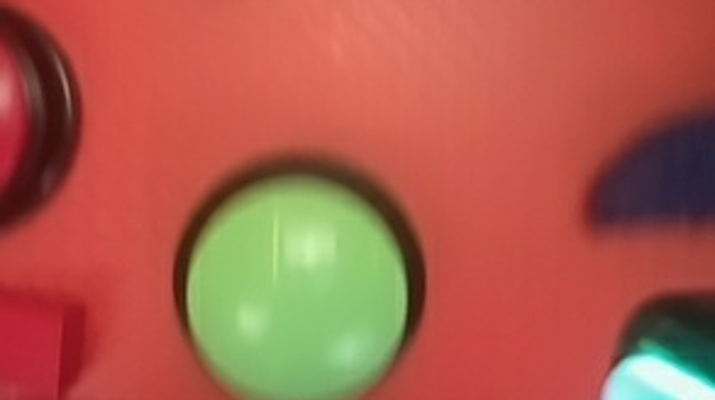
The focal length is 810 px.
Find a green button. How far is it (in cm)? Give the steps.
Location: (296, 286)
Edges: (186, 293), (406, 293)
Apparent size = 406 − 186 = 220 px
Actual size ≈ 7.1 cm
Distance = focal length × actual size / apparent size = 810 × 7.1 / 220 = 26.1 cm
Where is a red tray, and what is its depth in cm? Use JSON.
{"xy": [459, 54], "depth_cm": 28.8}
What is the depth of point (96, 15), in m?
0.296
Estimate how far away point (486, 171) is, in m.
0.287
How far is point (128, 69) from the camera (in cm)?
29.5
